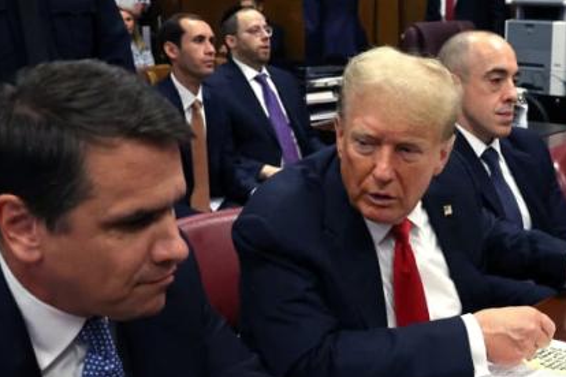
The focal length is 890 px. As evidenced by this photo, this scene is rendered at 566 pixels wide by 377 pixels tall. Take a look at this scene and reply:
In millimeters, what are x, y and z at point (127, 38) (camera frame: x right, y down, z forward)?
(-556, -546, 3445)

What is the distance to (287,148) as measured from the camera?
3.94 m

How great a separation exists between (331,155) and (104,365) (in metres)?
0.70

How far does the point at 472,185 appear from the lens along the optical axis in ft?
7.07

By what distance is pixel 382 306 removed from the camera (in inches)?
65.3

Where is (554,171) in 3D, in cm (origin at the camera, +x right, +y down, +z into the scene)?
(83, -6, 266)

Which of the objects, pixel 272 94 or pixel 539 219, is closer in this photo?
pixel 539 219

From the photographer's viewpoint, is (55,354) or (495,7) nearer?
(55,354)

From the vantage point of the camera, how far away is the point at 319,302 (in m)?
1.56

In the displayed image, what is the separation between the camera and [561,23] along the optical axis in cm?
531

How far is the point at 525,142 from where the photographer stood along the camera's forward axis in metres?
2.65

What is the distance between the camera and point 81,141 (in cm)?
108

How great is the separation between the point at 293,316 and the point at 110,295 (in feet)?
1.48

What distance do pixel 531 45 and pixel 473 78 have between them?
309 cm

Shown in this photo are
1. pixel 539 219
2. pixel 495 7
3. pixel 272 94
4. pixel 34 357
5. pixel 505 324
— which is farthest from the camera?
pixel 495 7

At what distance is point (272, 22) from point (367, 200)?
666 centimetres

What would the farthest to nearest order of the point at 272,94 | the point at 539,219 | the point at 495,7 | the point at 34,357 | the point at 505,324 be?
the point at 495,7 → the point at 272,94 → the point at 539,219 → the point at 505,324 → the point at 34,357

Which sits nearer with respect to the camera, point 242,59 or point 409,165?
point 409,165

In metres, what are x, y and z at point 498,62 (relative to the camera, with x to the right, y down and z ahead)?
(0.64, -0.38, 2.63)

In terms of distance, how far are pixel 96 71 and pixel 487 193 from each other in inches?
59.2

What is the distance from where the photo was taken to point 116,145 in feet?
3.59

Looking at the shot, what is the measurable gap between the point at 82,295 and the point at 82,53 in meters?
2.29

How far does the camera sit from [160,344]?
1275mm
